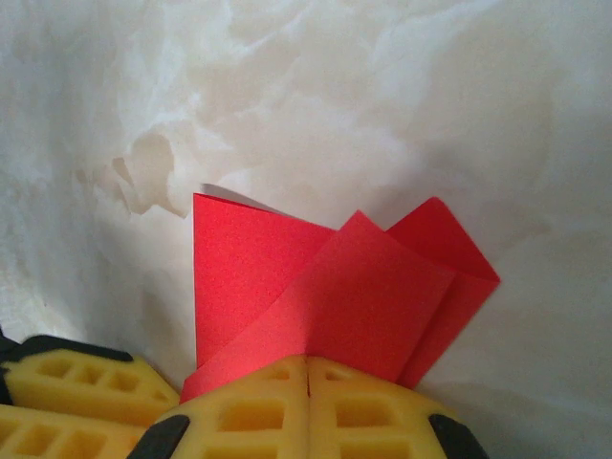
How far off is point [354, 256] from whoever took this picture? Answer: 7.7 centimetres.
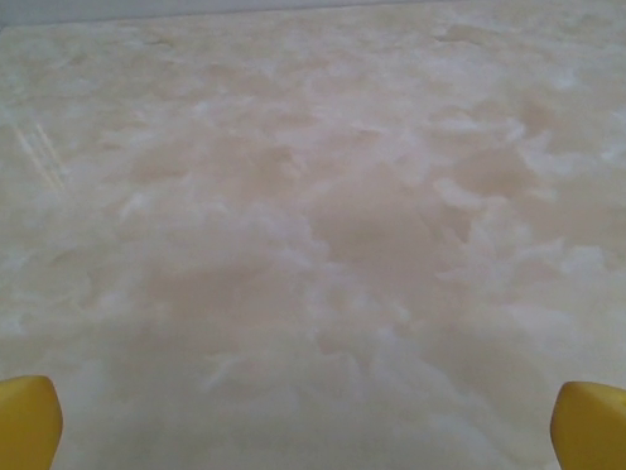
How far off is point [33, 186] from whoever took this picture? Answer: 25.9 centimetres.
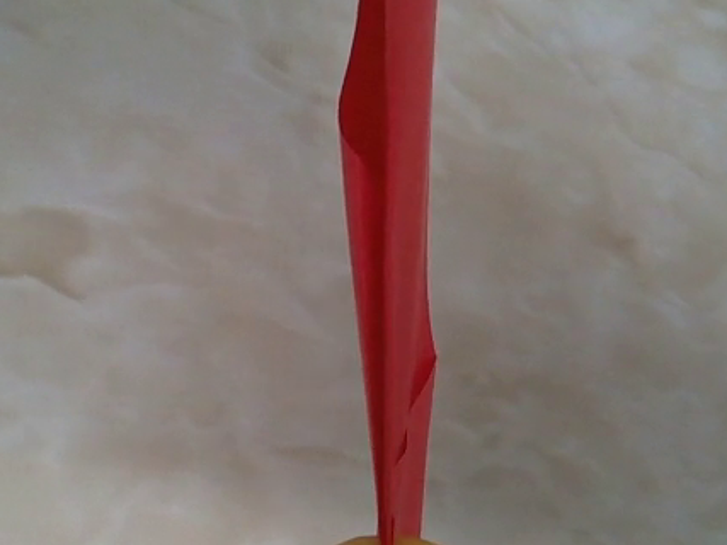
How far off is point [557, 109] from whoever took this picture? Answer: 28.1 centimetres.
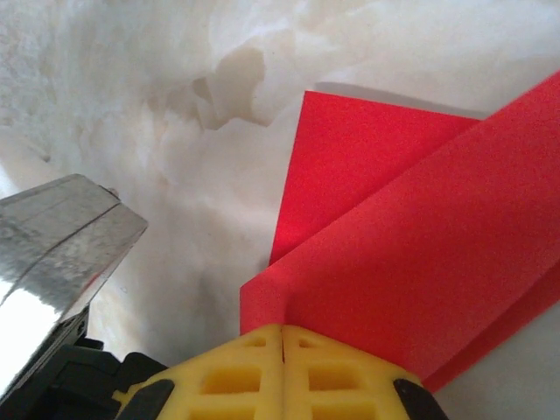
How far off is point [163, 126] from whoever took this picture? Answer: 15.3 centimetres.
